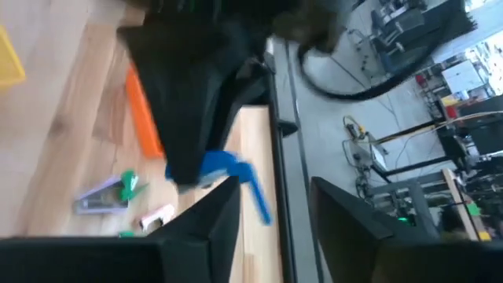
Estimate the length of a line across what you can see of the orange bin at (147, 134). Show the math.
Physical span ≈ 12.9 cm
Edges: (128, 73), (154, 158)
Span in the image = √((154 - 128)² + (158 - 73)²) = 89 px
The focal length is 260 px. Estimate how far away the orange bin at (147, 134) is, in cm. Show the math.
Depth = focal length · physical span / span in the image = 260 · 12.9 / 89 = 37.7 cm
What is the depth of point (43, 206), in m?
0.274
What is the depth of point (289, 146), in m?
2.216
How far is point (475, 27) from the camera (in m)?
4.690
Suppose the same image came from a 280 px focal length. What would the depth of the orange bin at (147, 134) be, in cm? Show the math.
Depth = focal length · physical span / span in the image = 280 · 12.9 / 89 = 40.6 cm
